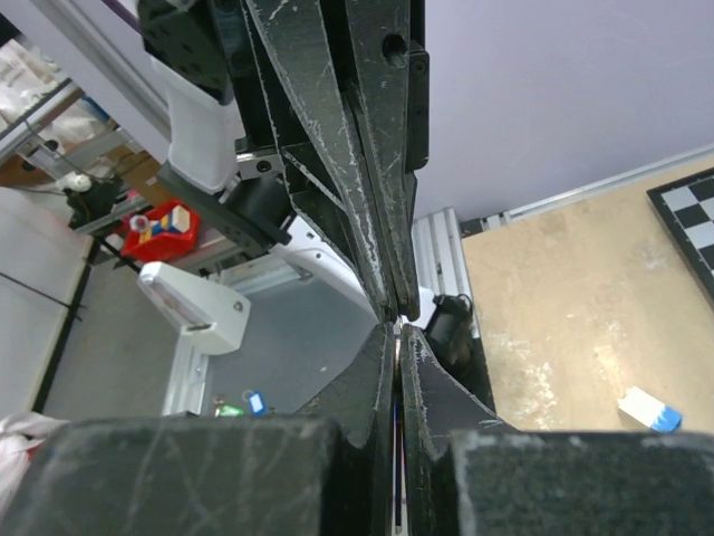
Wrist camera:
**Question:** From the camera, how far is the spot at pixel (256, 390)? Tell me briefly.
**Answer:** In camera coordinates, the spot at pixel (256, 390) has a depth of 83.7 centimeters.

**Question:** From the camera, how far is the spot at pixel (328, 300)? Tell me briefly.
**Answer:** In camera coordinates, the spot at pixel (328, 300) has a depth of 87.3 centimeters.

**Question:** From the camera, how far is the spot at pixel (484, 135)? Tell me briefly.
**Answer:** In camera coordinates, the spot at pixel (484, 135) has a depth of 73.9 centimeters.

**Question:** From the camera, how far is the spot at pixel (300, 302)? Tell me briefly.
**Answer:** In camera coordinates, the spot at pixel (300, 302) has a depth of 90.4 centimeters.

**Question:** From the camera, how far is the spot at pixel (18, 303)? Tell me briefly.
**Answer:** In camera coordinates, the spot at pixel (18, 303) has a depth of 251.1 centimeters.

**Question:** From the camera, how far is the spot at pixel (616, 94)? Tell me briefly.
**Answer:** In camera coordinates, the spot at pixel (616, 94) has a depth of 67.3 centimeters.

